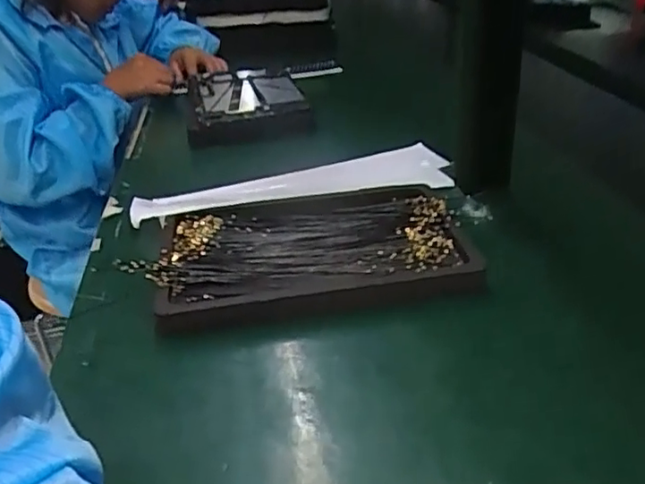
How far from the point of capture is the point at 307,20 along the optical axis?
98.6 cm

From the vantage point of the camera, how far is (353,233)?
502 mm

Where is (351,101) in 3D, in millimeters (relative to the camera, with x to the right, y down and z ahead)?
(55, -270, 1143)

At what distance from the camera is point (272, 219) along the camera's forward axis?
527 mm

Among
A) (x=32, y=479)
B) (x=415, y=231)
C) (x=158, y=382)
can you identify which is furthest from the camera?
(x=415, y=231)

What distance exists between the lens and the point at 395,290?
0.43 m

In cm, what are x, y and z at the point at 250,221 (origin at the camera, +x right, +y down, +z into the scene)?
(-6.3, -1.8, 52.7)

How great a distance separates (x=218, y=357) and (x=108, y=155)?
55.4 centimetres

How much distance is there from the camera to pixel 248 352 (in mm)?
419

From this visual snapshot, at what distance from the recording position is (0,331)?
259 millimetres

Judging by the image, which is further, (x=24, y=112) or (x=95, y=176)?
(x=95, y=176)

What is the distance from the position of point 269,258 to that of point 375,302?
0.10m

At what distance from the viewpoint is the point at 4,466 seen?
22.3 cm

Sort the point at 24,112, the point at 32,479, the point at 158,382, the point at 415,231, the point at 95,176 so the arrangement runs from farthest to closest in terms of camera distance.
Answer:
the point at 95,176, the point at 24,112, the point at 415,231, the point at 158,382, the point at 32,479

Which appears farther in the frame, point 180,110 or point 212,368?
point 180,110

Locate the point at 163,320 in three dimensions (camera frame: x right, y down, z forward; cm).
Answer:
(-11.2, 5.5, 42.5)

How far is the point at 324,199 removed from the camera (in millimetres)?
553

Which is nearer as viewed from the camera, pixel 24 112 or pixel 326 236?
pixel 326 236

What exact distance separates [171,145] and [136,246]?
0.40 m

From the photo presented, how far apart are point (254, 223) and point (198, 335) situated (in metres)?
0.13

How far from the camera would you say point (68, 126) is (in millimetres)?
855

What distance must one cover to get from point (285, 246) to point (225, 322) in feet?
0.31

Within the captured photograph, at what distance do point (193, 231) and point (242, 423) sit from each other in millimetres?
205
